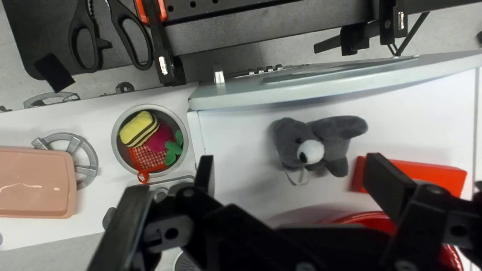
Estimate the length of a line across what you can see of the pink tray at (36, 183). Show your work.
Real size ≈ 14.3 cm
Edges: (37, 217), (38, 150)
Size in the image = √((38 - 37)² + (217 - 150)²) = 67 px
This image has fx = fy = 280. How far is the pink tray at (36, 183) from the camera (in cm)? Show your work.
Distance = focal length × real size / size in the image = 280 × 14.3 / 67 = 59.8 cm
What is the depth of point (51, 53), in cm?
31.3
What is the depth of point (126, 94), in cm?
57.6
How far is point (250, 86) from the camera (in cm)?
22.2
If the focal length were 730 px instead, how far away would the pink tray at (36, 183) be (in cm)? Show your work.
Distance = focal length × real size / size in the image = 730 × 14.3 / 67 = 155.8 cm
